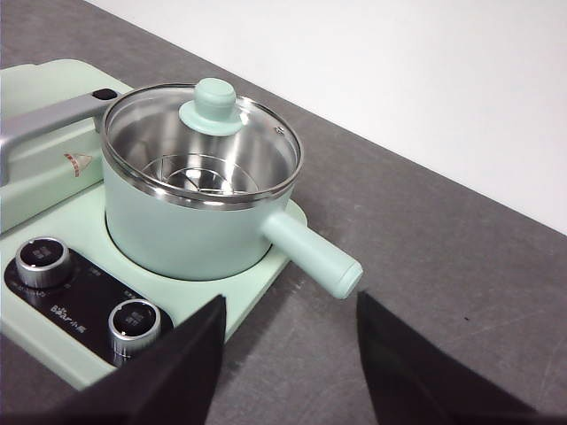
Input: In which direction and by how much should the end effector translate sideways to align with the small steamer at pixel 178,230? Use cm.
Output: About 8.1 centimeters to the left, I think.
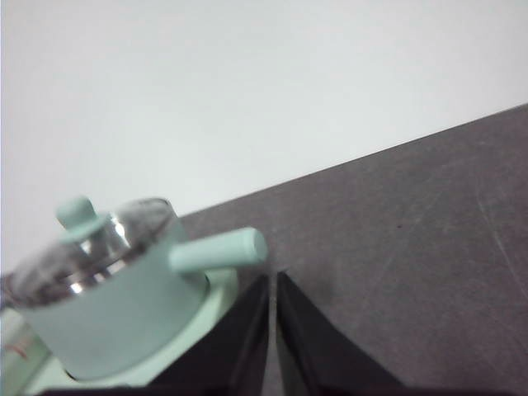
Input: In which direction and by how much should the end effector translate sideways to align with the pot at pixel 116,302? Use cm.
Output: About 12.4 centimeters to the left, I think.
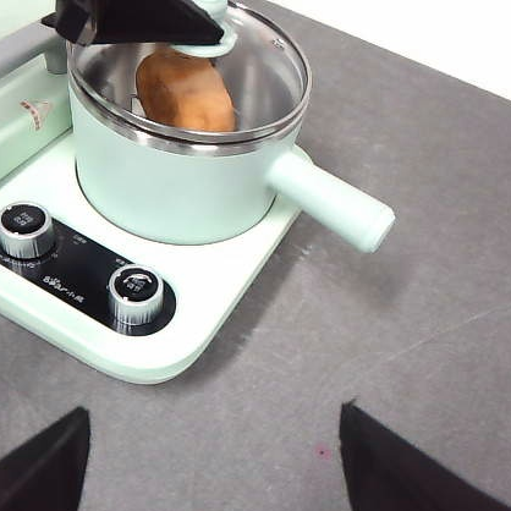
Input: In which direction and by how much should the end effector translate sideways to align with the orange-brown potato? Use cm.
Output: About 1.9 centimeters to the left, I think.
